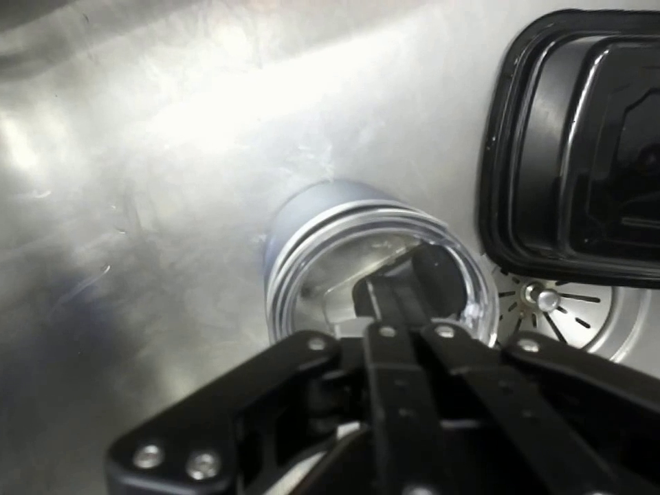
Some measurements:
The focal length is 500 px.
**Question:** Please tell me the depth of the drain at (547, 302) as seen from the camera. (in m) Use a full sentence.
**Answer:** The camera sees the drain at (547, 302) at a depth of 0.34m.

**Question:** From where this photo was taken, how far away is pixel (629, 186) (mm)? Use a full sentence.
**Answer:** In this image, the depth of pixel (629, 186) is roughly 267mm.

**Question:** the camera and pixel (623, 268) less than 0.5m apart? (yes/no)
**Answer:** Yes

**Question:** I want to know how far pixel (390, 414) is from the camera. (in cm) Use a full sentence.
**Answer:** The distance between the lens and pixel (390, 414) is 9cm.

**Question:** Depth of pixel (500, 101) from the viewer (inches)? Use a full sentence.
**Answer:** From where the picture was taken, pixel (500, 101) is about 12in away.

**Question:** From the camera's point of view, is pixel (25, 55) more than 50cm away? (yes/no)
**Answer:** No

